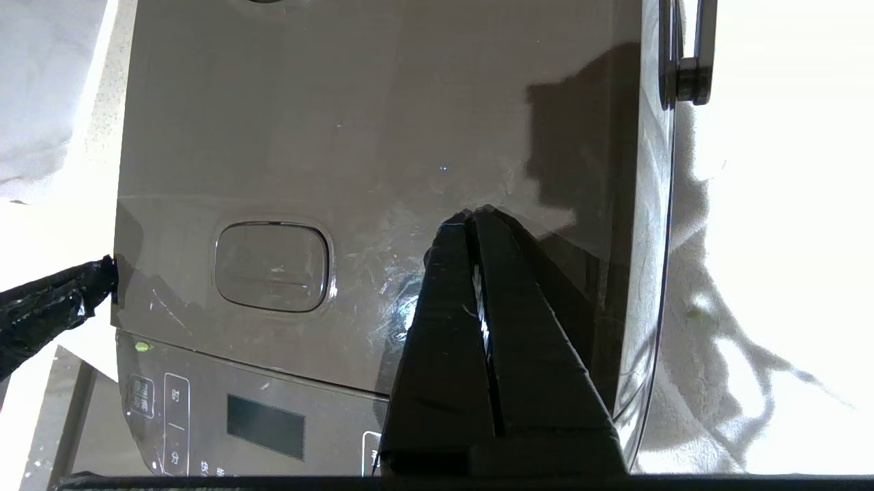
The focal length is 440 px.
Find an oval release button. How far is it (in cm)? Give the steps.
Pixel: (271, 254)
Edge pixels: (268, 309), (274, 223)
Span in the image = √((274 - 268)² + (309 - 223)²) = 86 px
True span ≈ 3.4 cm
Depth = focal length × true span / span in the image = 440 × 3.4 / 86 = 17.4 cm
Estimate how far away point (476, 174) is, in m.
0.137
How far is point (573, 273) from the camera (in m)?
0.122
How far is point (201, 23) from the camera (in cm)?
20.5
